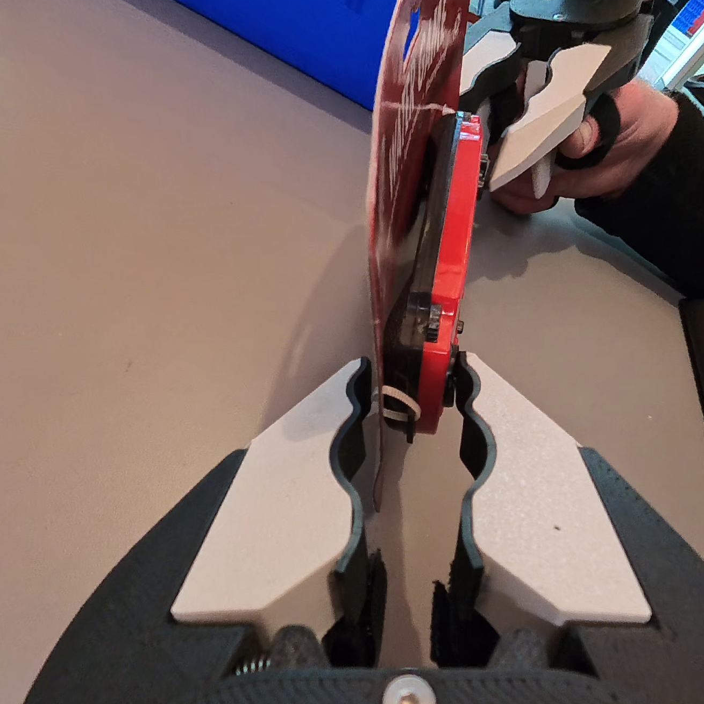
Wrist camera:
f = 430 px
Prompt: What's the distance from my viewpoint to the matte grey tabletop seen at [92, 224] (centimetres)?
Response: About 22 centimeters.

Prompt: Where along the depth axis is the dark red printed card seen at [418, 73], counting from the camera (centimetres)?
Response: About 13 centimeters.

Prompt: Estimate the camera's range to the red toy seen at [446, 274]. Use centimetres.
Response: About 13 centimeters.

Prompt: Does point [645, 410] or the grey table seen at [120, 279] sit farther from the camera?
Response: Point [645, 410].

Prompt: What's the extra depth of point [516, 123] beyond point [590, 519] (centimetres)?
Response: About 15 centimeters.

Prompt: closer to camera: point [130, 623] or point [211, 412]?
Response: Point [130, 623].

